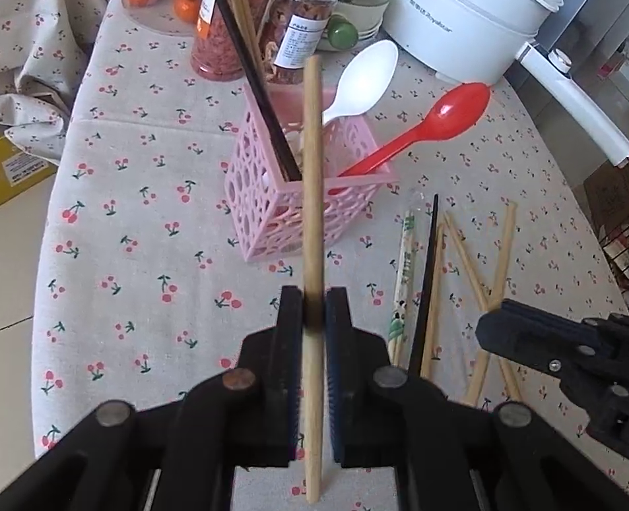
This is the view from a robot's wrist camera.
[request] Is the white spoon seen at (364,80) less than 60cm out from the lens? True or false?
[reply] True.
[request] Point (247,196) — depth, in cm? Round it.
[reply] 25
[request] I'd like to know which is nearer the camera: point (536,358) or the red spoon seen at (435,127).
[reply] point (536,358)
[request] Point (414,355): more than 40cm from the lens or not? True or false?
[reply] False.
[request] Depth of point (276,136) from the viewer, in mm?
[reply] 230
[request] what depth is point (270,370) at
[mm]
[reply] 87
